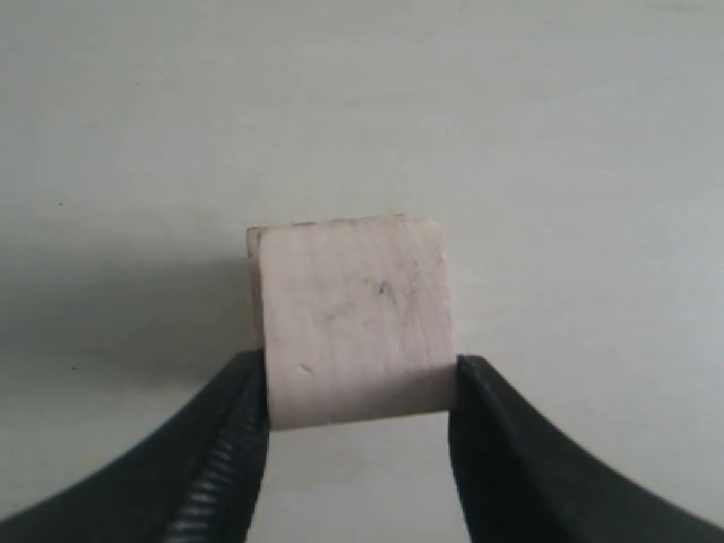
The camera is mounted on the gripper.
point-to-point distance pixel (664, 525)–pixel (623, 129) (inches)	15
camera depth of pixel (114, 326) (inches)	13
pixel (686, 419) depth estimate (inches)	14
pixel (146, 24) depth estimate (inches)	14
pixel (127, 364) or pixel (623, 129) farther away	pixel (623, 129)
deeper object, pixel (125, 77) vs pixel (664, 525)	pixel (125, 77)
